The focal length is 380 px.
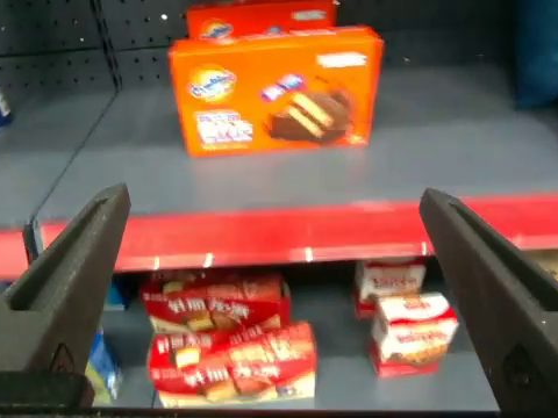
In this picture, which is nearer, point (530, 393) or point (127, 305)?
point (530, 393)

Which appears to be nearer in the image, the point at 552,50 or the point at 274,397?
the point at 552,50

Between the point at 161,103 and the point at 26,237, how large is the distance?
247mm

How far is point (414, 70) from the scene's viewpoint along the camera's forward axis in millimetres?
545

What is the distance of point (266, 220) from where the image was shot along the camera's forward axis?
31.0 cm

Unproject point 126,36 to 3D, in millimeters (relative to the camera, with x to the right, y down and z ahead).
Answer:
(-207, -233, 497)

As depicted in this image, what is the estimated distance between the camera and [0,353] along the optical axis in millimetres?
62

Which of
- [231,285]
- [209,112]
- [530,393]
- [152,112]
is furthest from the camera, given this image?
[231,285]

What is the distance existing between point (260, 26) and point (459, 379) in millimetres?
599

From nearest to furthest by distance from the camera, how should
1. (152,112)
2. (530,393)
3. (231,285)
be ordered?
(530,393), (152,112), (231,285)

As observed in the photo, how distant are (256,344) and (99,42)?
47.0cm

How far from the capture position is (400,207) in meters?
0.314

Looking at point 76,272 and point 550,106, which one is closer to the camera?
point 76,272

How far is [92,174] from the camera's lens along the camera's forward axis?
36.3 cm

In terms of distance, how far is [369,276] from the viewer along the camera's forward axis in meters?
0.628

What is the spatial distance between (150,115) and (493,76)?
0.444 metres

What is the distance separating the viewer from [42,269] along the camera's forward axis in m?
0.081

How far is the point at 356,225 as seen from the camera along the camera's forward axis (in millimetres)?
314

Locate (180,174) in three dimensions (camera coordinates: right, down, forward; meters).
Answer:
(-0.094, -0.033, 0.356)

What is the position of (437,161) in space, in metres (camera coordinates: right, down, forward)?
(0.143, -0.043, 0.355)

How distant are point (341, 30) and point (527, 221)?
22.5 cm

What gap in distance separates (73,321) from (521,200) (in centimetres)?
33.5

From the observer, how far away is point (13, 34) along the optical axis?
1.575 feet
